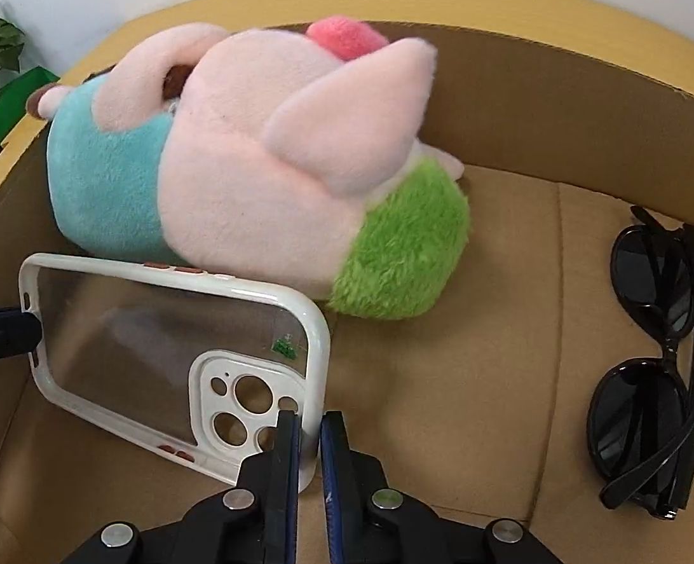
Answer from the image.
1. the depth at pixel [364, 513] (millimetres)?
70
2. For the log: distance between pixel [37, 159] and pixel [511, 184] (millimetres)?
262
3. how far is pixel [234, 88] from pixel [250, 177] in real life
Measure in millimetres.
27
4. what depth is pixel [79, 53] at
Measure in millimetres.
665
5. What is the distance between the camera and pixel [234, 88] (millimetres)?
96
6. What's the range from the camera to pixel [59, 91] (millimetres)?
137
